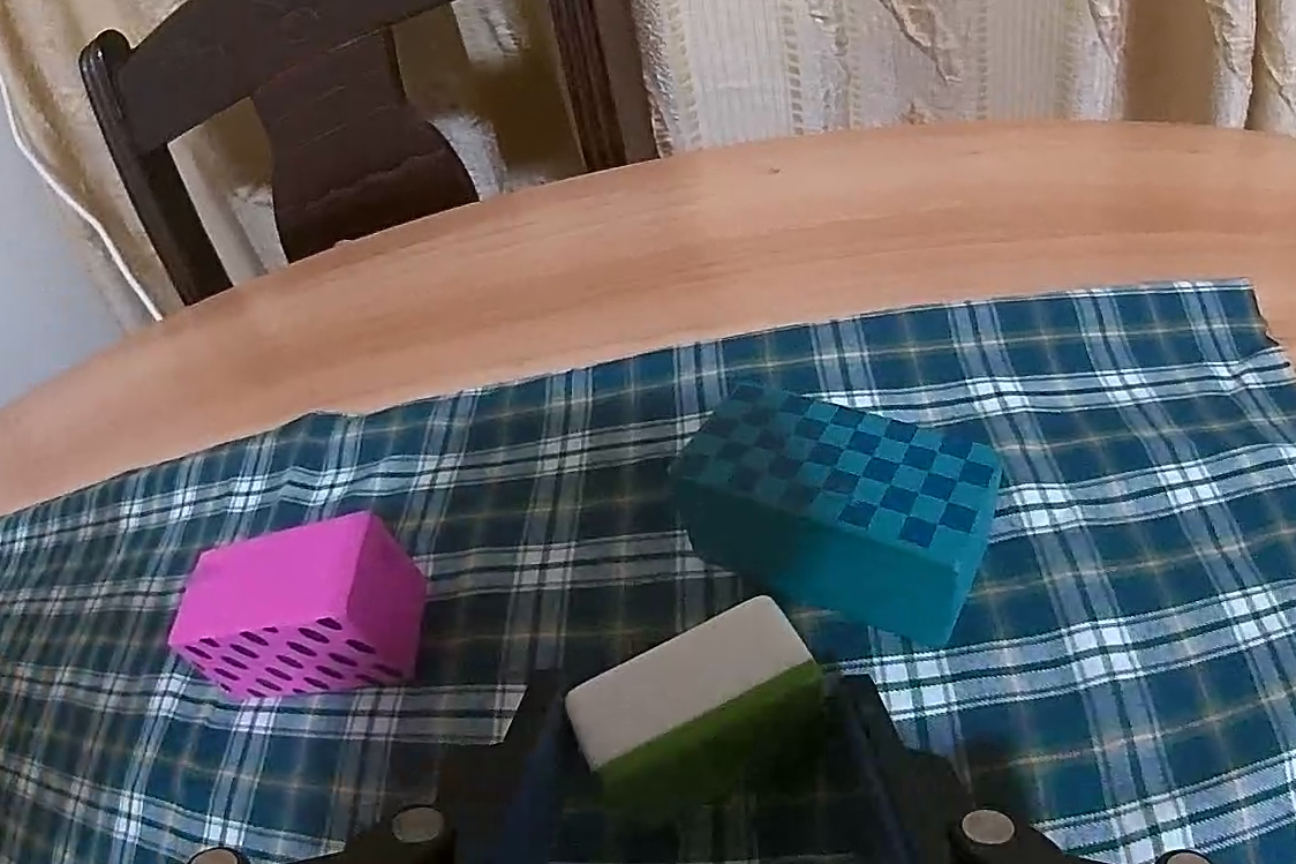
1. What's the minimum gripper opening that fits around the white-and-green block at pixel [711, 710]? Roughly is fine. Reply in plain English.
Width-wise, the white-and-green block at pixel [711, 710] comes in at 4 cm.
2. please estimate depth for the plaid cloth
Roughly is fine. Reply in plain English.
The plaid cloth appears at a camera distance of 12 cm.
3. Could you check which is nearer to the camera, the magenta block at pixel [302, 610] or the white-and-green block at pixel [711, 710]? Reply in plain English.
Of the two, the magenta block at pixel [302, 610] and the white-and-green block at pixel [711, 710], the one nearest the camera is the white-and-green block.
